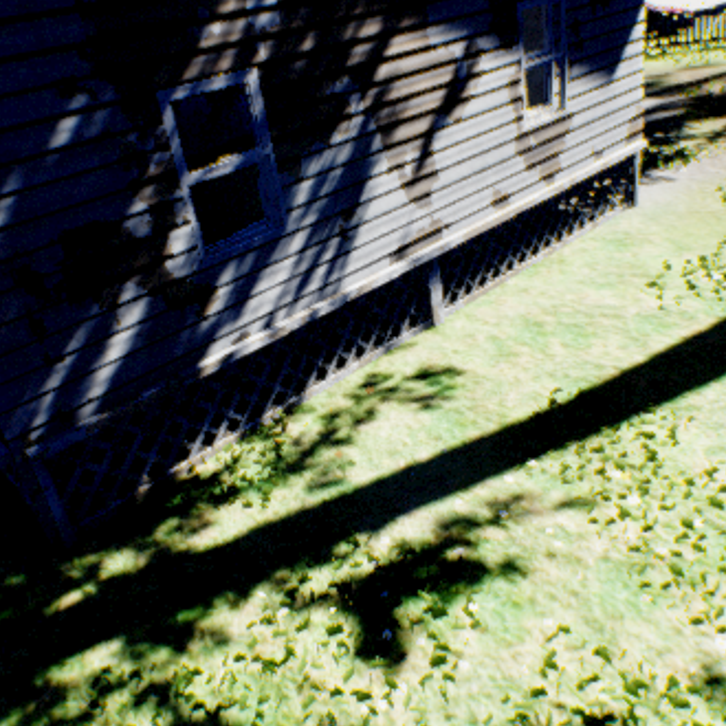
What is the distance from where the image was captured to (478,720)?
4.46m

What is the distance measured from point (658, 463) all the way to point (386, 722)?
3.21 meters

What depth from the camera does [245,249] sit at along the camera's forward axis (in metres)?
6.75

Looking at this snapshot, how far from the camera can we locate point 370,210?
304 inches

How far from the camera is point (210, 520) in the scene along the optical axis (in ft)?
21.1

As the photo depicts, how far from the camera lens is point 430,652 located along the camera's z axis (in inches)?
194

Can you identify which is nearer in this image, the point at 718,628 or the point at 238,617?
the point at 718,628

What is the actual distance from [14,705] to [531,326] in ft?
21.0

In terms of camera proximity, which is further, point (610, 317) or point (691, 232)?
point (691, 232)

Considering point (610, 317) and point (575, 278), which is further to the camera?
point (575, 278)

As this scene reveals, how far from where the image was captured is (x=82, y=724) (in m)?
4.83

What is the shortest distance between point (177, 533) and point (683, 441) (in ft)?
14.9

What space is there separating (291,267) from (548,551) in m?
3.64

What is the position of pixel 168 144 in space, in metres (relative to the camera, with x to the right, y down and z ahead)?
(-1.69, -1.91, 5.92)

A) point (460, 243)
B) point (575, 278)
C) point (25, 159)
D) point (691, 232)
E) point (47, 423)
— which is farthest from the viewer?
point (691, 232)

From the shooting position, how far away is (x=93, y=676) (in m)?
5.15

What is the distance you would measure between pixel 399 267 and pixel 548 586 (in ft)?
13.3

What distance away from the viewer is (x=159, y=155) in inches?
232

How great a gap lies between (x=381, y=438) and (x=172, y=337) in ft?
7.44

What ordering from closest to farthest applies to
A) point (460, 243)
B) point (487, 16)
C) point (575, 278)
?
1. point (487, 16)
2. point (460, 243)
3. point (575, 278)

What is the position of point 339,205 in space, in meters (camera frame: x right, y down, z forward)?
(-0.25, -1.70, 7.40)

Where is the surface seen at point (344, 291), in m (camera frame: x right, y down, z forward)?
(-0.21, -0.82, 7.72)

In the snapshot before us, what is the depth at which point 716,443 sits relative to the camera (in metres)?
6.29
